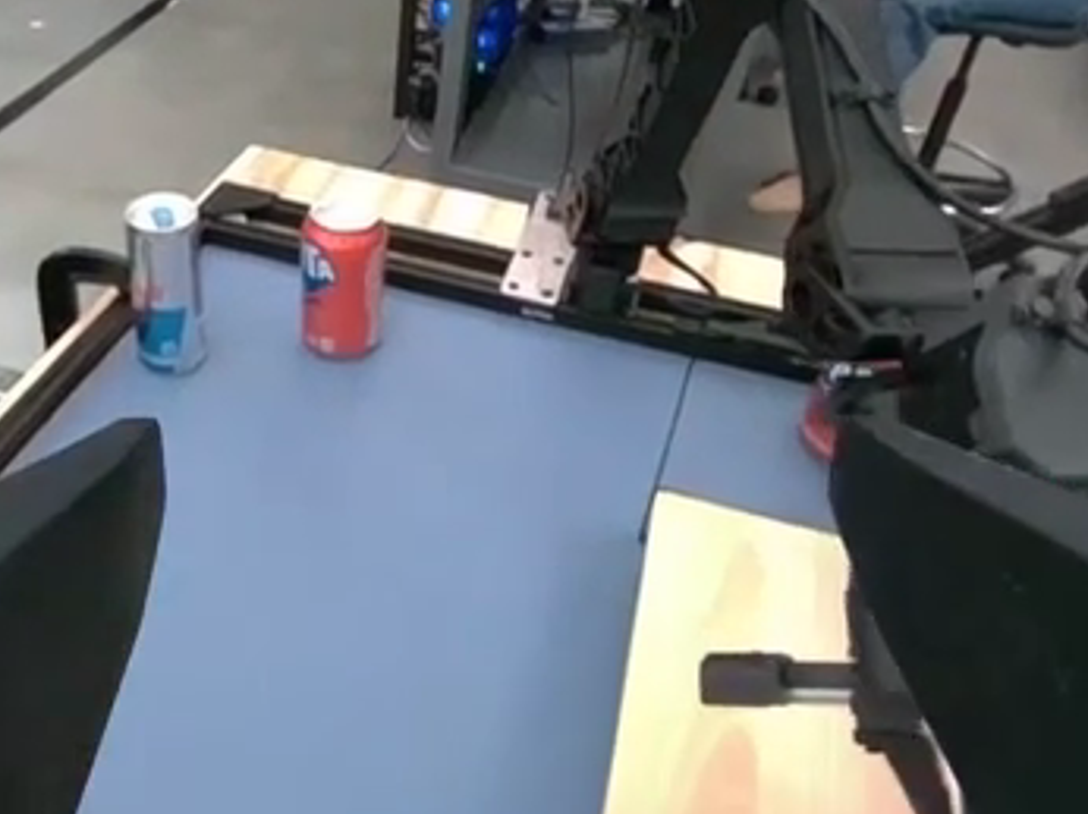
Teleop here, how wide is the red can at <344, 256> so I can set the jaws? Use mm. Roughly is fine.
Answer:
Approximately 61 millimetres.
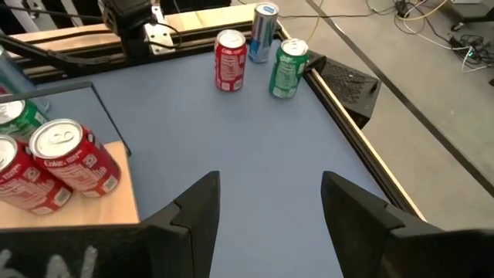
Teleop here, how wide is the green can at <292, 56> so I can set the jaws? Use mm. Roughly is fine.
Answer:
Approximately 61 millimetres.
